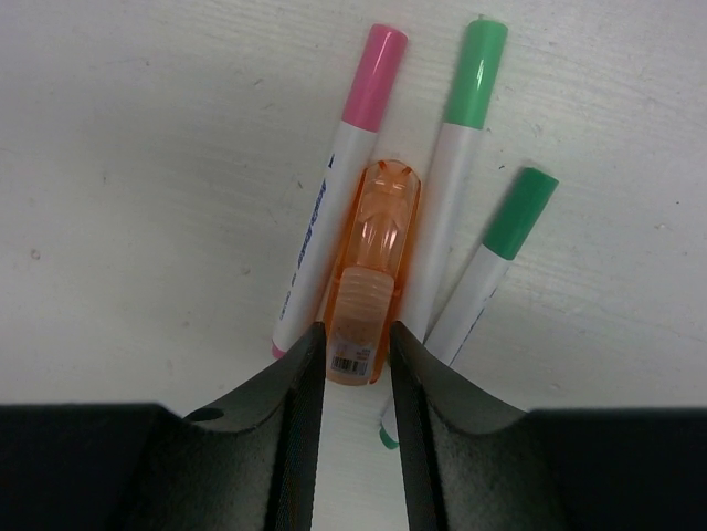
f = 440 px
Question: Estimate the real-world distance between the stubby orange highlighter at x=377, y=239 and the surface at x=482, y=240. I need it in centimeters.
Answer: I'd say 3.9 centimeters.

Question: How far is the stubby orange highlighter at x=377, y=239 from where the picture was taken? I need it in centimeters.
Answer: 14.9 centimeters.

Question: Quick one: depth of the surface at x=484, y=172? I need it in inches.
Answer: 5.9 inches.

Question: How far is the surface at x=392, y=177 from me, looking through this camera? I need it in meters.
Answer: The surface at x=392, y=177 sits about 0.144 meters away.

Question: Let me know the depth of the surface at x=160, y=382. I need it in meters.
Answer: Looks like 0.187 meters.

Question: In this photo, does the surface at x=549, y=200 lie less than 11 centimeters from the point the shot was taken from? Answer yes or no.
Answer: No.

